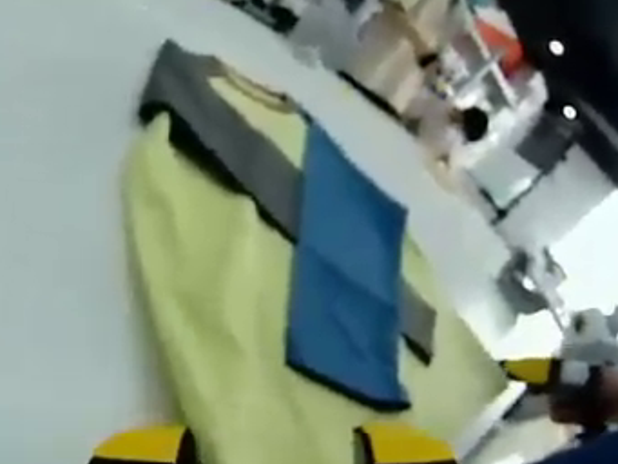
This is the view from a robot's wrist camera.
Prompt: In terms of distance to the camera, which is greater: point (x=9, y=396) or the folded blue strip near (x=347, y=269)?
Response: the folded blue strip near (x=347, y=269)

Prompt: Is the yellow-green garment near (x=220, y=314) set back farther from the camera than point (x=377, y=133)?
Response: no

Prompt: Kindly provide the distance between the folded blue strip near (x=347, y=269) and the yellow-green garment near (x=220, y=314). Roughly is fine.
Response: ~13 cm

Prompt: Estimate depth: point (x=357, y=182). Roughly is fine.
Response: ~43 cm

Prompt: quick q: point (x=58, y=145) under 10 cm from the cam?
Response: no

